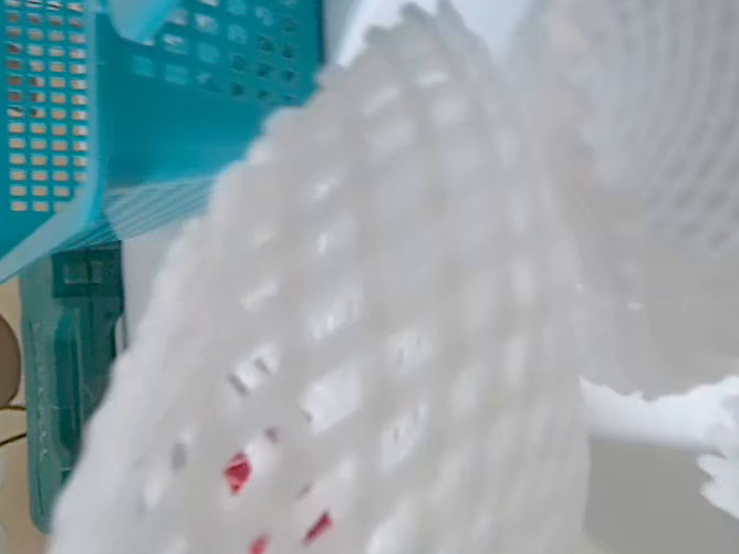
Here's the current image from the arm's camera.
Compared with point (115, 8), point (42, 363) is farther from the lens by 0.45 metres.
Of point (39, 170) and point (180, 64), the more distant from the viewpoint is point (39, 170).
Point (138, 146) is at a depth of 0.27 metres.
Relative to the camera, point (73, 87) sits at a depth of 0.57 metres.
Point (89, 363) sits 0.63 metres from the camera.
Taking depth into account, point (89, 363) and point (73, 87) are 0.21 metres apart.
